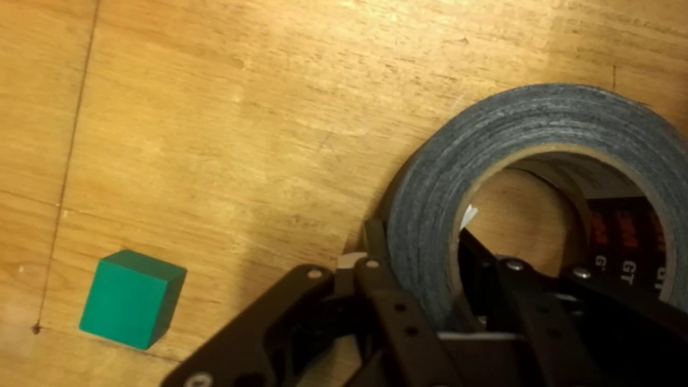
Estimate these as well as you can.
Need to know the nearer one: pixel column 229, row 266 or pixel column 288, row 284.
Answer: pixel column 288, row 284
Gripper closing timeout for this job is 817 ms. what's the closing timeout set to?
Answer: 817 ms
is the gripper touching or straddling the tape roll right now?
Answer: Yes, it's straddling the roll's wall.
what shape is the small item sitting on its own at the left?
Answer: A cube
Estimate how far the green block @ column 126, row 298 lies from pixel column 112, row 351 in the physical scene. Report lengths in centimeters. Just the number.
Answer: 4.6
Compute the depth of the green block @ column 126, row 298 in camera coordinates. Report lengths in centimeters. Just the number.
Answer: 17.0
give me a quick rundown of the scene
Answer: A wooden surface with a green cube at the lower left and a large roll of grey tape on the right. The black gripper comes in from the bottom, with its fingers on either side of the roll's wall. There are thin dark lines on the wood at the left.
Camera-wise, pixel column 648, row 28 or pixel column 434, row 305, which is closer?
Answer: pixel column 434, row 305
